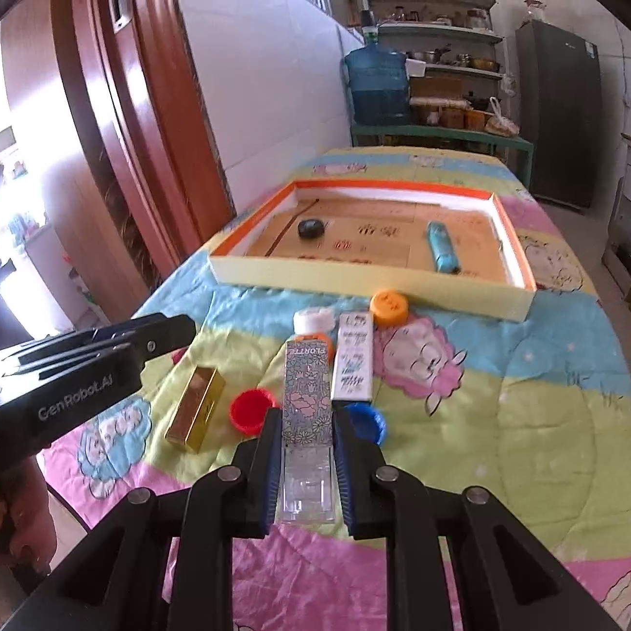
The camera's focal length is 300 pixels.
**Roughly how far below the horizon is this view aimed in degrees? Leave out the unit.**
42

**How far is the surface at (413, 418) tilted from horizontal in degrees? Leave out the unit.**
0

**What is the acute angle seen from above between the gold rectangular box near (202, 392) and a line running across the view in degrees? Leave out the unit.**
78

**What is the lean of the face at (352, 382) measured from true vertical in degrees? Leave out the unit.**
89

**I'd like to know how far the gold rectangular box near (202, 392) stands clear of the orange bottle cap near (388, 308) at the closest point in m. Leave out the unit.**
0.119

